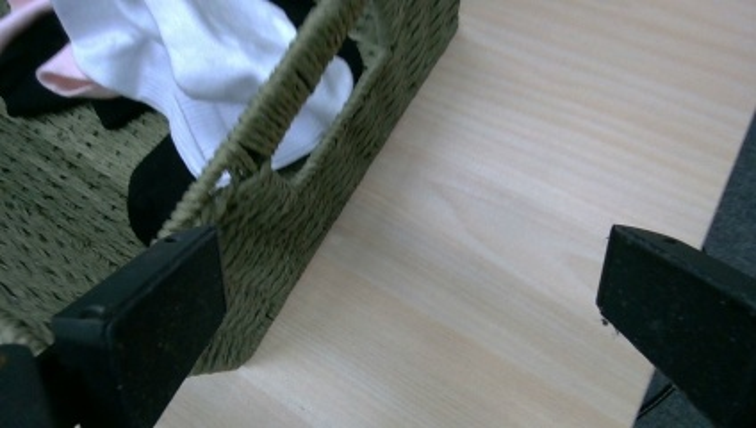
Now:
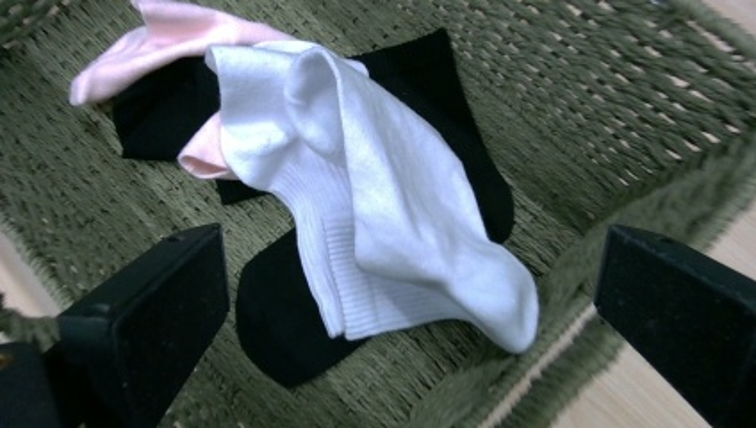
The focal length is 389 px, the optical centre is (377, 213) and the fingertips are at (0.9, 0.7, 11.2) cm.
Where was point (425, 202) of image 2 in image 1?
[235, 28]
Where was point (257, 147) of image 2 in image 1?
[104, 48]
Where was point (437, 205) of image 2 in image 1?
[254, 35]
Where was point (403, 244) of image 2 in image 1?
[206, 50]
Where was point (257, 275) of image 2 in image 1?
[143, 175]
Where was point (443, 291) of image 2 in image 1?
[254, 81]
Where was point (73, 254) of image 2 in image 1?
out of view
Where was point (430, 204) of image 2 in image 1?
[243, 31]
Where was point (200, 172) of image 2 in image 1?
[64, 89]
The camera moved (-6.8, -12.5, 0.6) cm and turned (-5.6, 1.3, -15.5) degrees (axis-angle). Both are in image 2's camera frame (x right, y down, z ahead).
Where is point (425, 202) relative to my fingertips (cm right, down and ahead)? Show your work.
Match in image 1: (235, 28)
Lens distortion: small
With the camera's turn undone = (235, 28) rotated by (5.6, -1.3, 15.5) degrees = (280, -58)
Disparity in y = -58 - 202 = -260 px
Pixels from centre = -58 - 213 = -271 px
Depth = (focal length * move down - pixels from centre * move ahead) / disparity = (389 * (-12.5) - (-271) * 0.6) / (-260) = (-4862.5 - (-162.6)) / (-260) = -4699.9 / (-260) = 18.1 cm
Right of the camera = (x - centre x) * depth / focal length = (425 - 377) * 18.1 / 389 = 2.2 cm
Down from the camera = (y - centre y) * depth / focal length = (202 - 213) * 18.1 / 389 = -0.5 cm
From the fingertips = (right, down, depth) - fingertips = (2.2, -0.5, 18.1) - (0.9, 0.7, 11.2) = (1.3, -1.2, 6.9) cm
Between the fingers? no
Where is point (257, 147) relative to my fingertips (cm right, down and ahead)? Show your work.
Match in image 1: (104, 48)
Lens distortion: small
With the camera's turn undone = (104, 48) rotated by (5.6, -1.3, 15.5) degrees = (138, -77)
Disparity in y = -77 - 147 = -224 px
Pixels from centre = -77 - 213 = -290 px
Depth = (focal length * move down - pixels from centre * move ahead) / disparity = (389 * (-12.5) - (-290) * 0.6) / (-224) = (-4862.5 - (-174)) / (-224) = -4688.5 / (-224) = 20.9 cm
Right of the camera = (x - centre x) * depth / focal length = (257 - 377) * 20.9 / 389 = -6.4 cm
Down from the camera = (y - centre y) * depth / focal length = (147 - 213) * 20.9 / 389 = -3.5 cm
From the fingertips = (right, down, depth) - fingertips = (-6.4, -3.5, 20.9) - (0.9, 0.7, 11.2) = (-7.3, -4.2, 9.7) cm
Between the fingers? no
